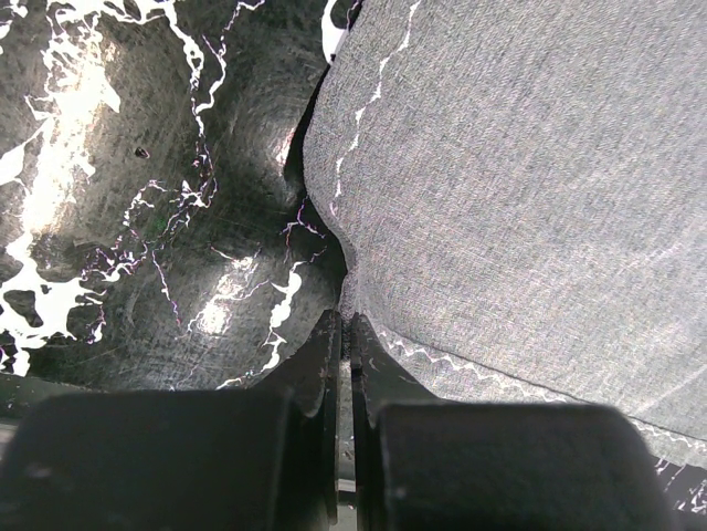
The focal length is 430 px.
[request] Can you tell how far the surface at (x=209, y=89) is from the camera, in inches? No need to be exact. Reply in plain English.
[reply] Along the camera's viewing axis, the surface at (x=209, y=89) is 6 in out.
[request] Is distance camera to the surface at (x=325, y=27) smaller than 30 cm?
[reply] yes
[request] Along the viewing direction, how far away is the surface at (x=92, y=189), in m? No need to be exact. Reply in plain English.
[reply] The surface at (x=92, y=189) appears at a camera distance of 0.16 m.
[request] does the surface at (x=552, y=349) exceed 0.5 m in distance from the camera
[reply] no
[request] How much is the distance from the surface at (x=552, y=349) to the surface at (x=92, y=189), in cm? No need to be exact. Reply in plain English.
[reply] From the surface at (x=552, y=349) to the surface at (x=92, y=189) it is 27 cm.
